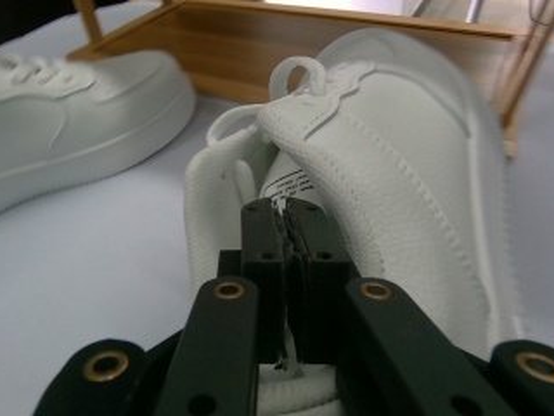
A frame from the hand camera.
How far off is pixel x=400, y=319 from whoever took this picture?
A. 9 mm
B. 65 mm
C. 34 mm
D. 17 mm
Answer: B. 65 mm
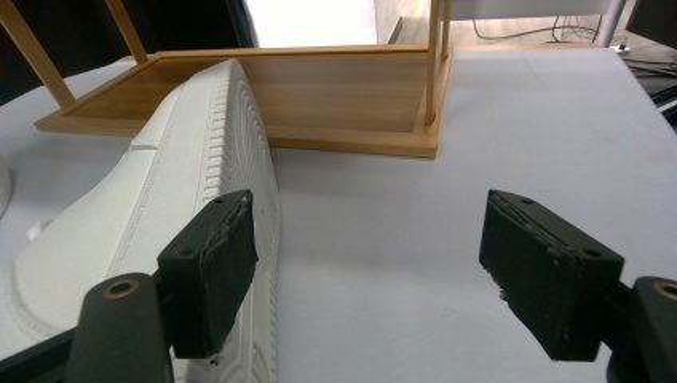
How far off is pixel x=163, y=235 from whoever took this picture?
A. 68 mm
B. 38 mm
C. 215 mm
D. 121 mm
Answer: D. 121 mm
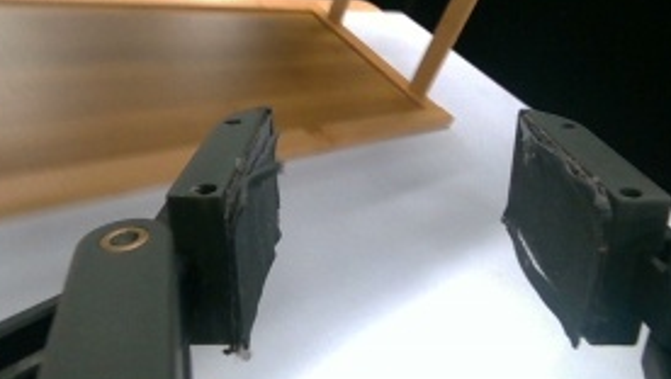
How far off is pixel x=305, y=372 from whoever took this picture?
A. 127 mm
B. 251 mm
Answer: B. 251 mm
